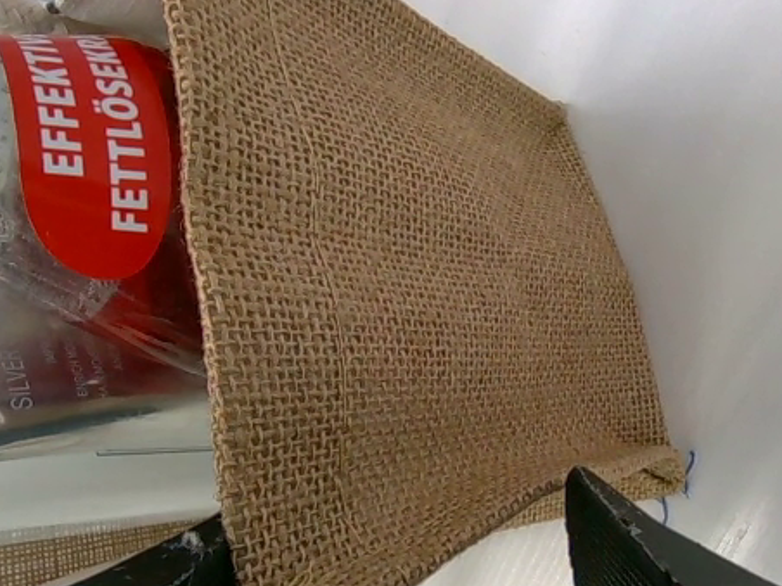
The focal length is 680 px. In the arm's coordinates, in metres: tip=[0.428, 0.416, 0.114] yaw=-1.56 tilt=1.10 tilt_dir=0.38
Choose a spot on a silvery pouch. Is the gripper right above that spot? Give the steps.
Silvery pouch: pixel (35, 398)
Where the gripper would land: (591, 472)
Error right in the image ≈ -0.035 m
Error up in the image ≈ 0.014 m
Image right, in the arm's axes = (cos(yaw), sin(yaw)) = (cos(-1.56), sin(-1.56)) = (0.011, -1.000)
Image up, in the arm's axes = (-sin(yaw), cos(yaw)) = (1.000, 0.011)
Move = error right * image right + error up * image up = -0.035 * (0.011, -1.000) + 0.014 * (1.000, 0.011) = (0.014, 0.035) m
New position = tip + move = (0.428, 0.416) + (0.014, 0.035) = (0.442, 0.451) m
Distance to move = sqrt(0.014^2 + 0.035^2) = 0.038 m
Lined up (within 0.02 m)? 0.038 >= 0.02, so no
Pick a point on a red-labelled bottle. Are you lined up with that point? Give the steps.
Red-labelled bottle: pixel (70, 156)
Where the gripper would land: (591, 472)
Error right in the image ≈ -0.017 m
Error up in the image ≈ 0.050 m
Image right, in the arm's axes = (cos(yaw), sin(yaw)) = (cos(-1.56), sin(-1.56)) = (0.011, -1.000)
Image up, in the arm's axes = (-sin(yaw), cos(yaw)) = (1.000, 0.011)
Move = error right * image right + error up * image up = -0.017 * (0.011, -1.000) + 0.050 * (1.000, 0.011) = (0.050, 0.018) m
New position = tip + move = (0.428, 0.416) + (0.050, 0.018) = (0.478, 0.434) m
Distance to move = sqrt(0.050^2 + 0.018^2) = 0.053 m
Lined up (within 0.02 m)? 0.053 >= 0.02, so no
